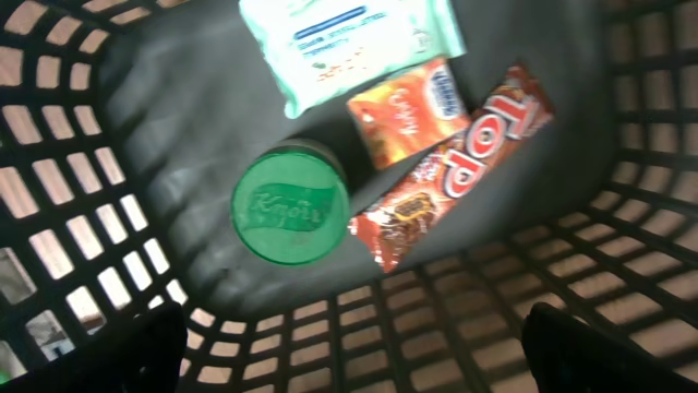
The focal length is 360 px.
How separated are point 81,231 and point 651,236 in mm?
352

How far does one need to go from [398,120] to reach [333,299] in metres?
0.149

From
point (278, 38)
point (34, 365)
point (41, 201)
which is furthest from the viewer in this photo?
point (278, 38)

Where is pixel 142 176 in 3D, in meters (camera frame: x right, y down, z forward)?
(-0.156, -0.015, 0.263)

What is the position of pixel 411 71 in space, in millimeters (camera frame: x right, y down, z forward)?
(40, -84, 237)

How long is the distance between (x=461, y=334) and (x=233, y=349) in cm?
16.0

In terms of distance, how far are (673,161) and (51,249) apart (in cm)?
38.1

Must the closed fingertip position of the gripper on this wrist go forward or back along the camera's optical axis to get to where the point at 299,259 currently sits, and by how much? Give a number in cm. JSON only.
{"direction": "forward", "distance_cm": 10.4}

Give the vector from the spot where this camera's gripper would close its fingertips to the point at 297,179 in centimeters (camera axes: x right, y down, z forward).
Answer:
(-2.8, -4.3, 9.5)

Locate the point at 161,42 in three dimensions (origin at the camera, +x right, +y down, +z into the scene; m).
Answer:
(-0.133, -0.108, 0.245)

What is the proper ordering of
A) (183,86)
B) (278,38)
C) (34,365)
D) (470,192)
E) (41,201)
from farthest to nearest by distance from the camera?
(470,192), (183,86), (278,38), (41,201), (34,365)

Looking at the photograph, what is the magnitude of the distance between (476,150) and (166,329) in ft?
0.752

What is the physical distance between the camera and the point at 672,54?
21.7 centimetres

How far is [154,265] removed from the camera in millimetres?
253

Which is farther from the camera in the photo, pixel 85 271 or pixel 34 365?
pixel 85 271

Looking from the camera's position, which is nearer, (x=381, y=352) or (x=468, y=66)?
(x=381, y=352)

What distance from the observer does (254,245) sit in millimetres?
196

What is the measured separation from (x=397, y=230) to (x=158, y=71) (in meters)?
0.210

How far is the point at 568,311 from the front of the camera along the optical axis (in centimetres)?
20.1

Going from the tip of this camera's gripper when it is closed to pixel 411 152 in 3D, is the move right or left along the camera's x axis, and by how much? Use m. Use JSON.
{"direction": "right", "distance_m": 0.043}

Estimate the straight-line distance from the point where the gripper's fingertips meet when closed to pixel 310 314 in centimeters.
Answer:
19.3

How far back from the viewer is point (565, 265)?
0.234 meters

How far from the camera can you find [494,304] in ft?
0.736

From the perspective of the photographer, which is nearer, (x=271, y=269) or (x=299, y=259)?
(x=299, y=259)

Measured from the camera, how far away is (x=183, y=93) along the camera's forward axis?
0.256 metres

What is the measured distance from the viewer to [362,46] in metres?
0.232

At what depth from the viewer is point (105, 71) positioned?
0.241 m
